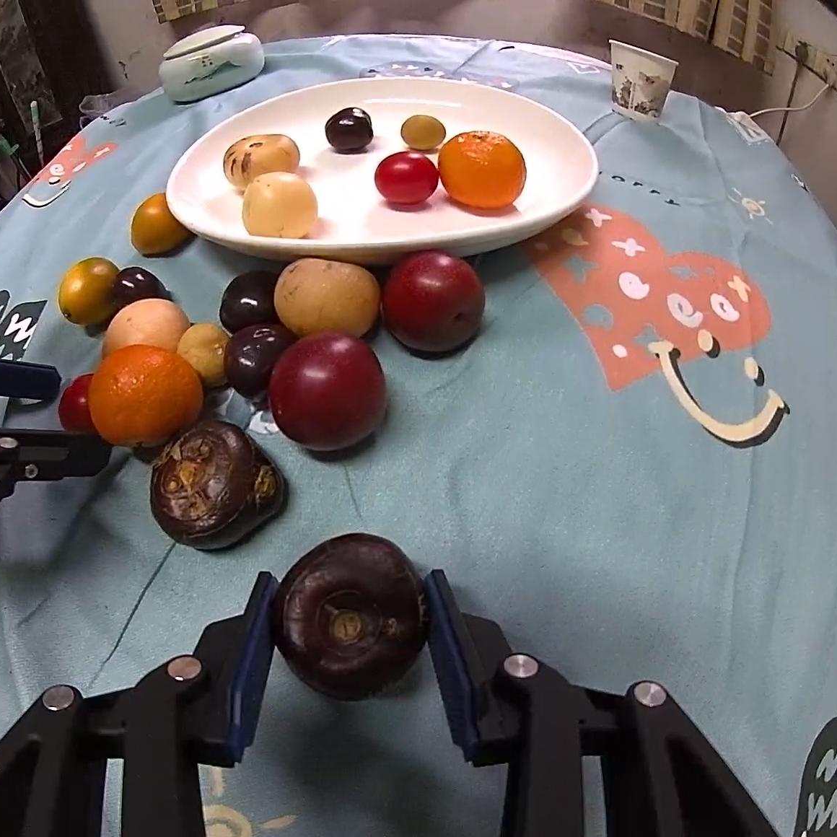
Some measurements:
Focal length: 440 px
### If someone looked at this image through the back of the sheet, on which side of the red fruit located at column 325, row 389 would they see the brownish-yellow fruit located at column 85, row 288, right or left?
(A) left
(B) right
(B) right

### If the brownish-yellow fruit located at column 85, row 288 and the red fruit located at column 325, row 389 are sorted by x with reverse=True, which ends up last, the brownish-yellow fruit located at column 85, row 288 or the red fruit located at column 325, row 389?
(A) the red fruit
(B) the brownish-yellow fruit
(B) the brownish-yellow fruit

